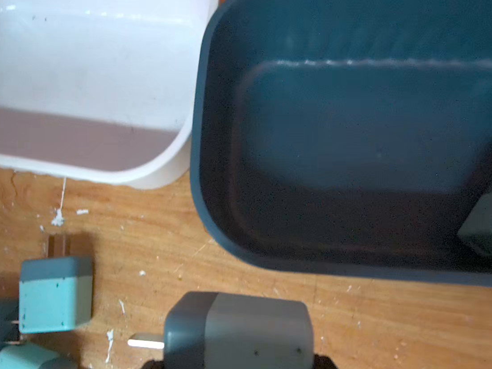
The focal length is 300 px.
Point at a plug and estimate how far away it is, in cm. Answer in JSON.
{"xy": [54, 278], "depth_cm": 20.2}
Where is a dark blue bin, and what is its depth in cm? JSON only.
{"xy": [387, 88], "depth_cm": 22.8}
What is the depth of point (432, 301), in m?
0.201
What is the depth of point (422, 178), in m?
0.214
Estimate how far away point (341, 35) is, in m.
0.222
